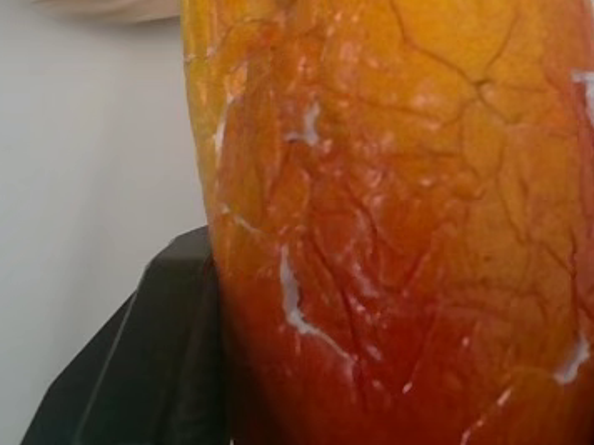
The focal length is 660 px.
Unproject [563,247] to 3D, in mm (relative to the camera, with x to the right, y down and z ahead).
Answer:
(25, 2, 60)

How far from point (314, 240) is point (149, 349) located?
0.018m

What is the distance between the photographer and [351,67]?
0.194 ft

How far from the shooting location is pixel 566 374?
2.45 inches

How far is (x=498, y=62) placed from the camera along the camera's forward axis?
5.8 centimetres

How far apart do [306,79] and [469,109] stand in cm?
1.5

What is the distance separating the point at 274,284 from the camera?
6.3cm

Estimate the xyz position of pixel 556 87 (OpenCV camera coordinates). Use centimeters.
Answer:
(2.4, -1.3, 5.9)

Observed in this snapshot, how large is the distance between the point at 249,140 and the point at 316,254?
0.013 metres

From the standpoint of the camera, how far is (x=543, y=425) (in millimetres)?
62

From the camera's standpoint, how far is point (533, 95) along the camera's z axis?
5.9 centimetres

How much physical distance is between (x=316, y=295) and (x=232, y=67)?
2.4 cm

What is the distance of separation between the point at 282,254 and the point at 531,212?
23 mm

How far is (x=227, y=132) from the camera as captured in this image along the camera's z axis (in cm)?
6.6

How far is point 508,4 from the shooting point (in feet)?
0.194

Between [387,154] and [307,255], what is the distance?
0.012 meters

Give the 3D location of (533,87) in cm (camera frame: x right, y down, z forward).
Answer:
(2.2, -1.2, 5.9)

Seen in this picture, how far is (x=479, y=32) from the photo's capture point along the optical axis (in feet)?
0.192
